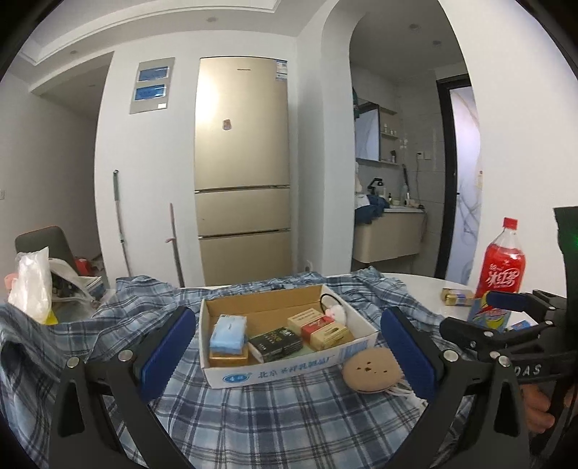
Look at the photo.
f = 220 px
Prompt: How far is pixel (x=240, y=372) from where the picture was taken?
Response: 0.22 meters

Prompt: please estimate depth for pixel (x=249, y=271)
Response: 1.26 meters

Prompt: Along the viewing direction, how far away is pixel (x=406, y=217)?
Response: 1.61 meters

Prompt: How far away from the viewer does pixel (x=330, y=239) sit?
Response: 1.48 meters

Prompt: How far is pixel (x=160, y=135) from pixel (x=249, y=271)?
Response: 1.21 meters

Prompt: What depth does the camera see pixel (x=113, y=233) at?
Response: 1.35 meters

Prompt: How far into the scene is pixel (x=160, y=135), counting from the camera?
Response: 1.31 meters

